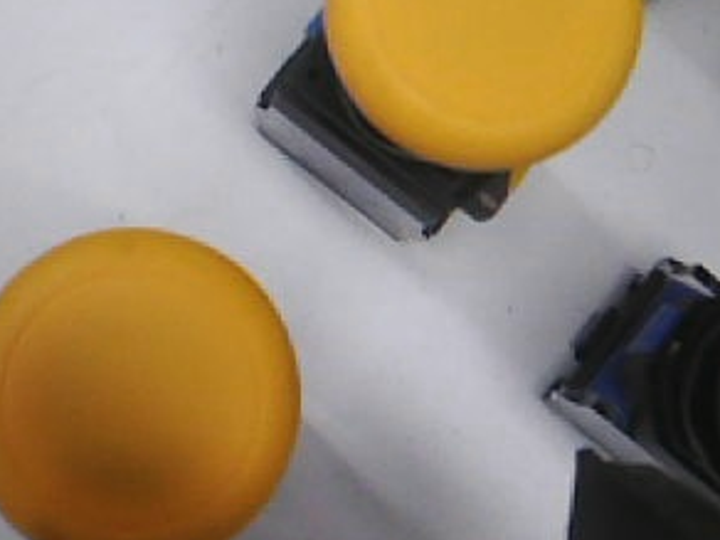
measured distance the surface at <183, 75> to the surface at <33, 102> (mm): 27
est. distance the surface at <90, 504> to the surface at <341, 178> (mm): 86
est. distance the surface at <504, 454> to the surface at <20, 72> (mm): 108
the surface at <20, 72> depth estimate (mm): 208
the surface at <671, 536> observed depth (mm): 104
